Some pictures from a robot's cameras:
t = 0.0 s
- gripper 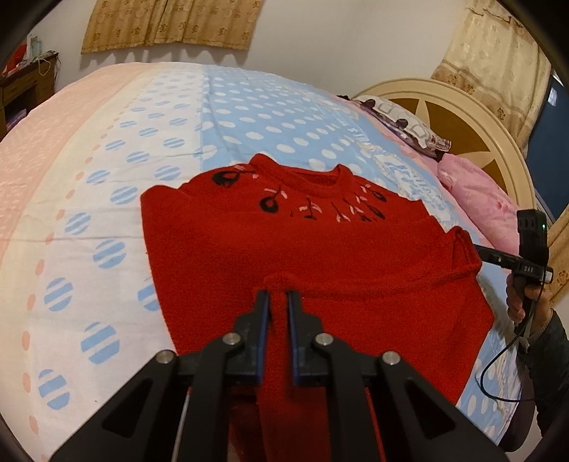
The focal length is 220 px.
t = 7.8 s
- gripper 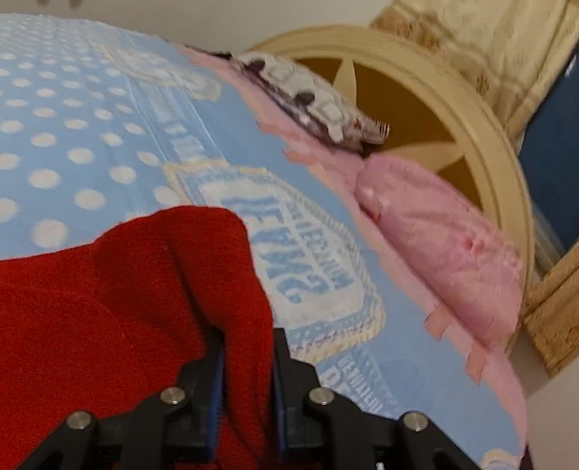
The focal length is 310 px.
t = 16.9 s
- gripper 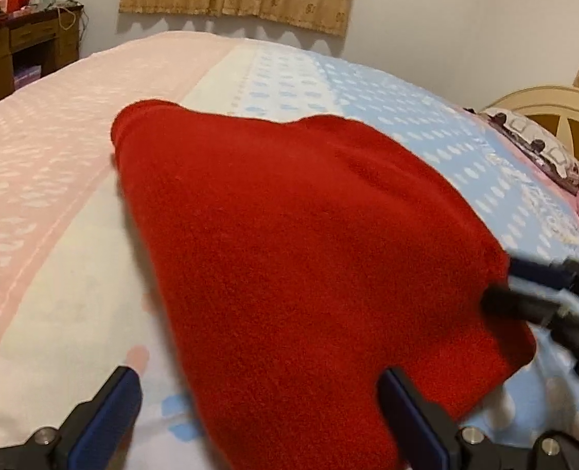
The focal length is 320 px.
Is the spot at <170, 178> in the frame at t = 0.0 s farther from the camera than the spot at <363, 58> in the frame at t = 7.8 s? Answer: No.
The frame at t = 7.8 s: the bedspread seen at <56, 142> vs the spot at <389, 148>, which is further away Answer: The spot at <389, 148>.
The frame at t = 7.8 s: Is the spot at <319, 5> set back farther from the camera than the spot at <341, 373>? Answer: Yes.
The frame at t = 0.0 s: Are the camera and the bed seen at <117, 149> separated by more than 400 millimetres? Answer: No.
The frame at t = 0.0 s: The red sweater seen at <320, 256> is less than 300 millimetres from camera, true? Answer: Yes.
